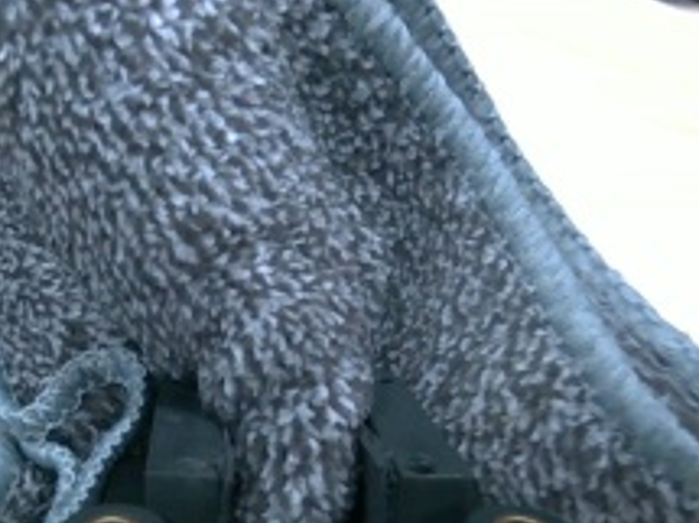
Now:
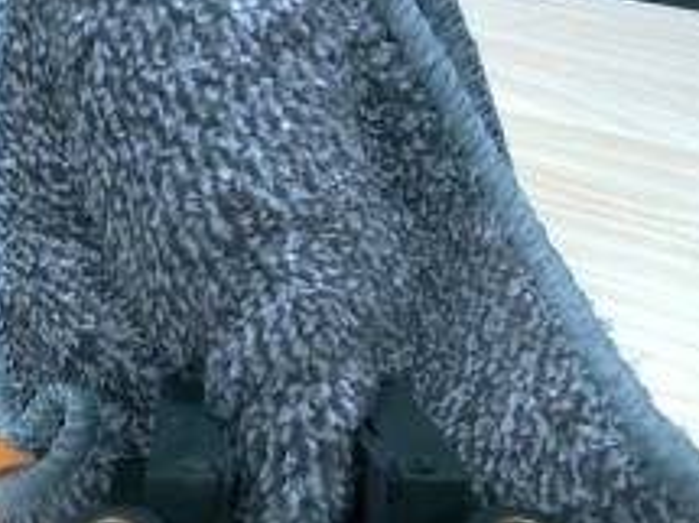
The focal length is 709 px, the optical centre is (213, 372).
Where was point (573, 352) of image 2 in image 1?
moved
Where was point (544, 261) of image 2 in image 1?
moved
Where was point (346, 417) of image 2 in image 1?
moved
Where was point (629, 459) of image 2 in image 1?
moved
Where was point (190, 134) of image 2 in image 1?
moved
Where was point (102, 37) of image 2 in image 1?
moved
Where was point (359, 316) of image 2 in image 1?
moved
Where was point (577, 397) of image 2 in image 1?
moved
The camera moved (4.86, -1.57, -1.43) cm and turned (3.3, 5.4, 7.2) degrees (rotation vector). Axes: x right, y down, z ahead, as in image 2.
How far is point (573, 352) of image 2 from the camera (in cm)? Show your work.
Same point in image 1: it moved, so can't triangulate
Depth ≈ 8.9 cm
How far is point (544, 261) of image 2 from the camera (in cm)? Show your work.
Same point in image 1: it moved, so can't triangulate
Depth ≈ 9.2 cm
